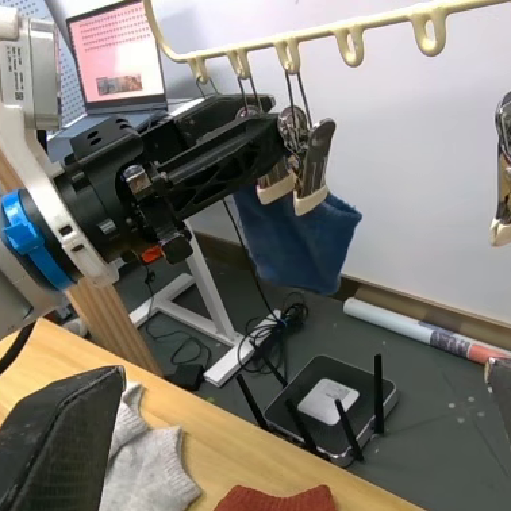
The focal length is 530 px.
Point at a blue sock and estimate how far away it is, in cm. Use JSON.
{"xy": [298, 250], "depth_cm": 30.4}
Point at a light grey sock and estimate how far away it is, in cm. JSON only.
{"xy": [148, 490], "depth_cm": 36.9}
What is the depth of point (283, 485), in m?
0.36
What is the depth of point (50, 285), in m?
0.24
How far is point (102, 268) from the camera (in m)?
0.23
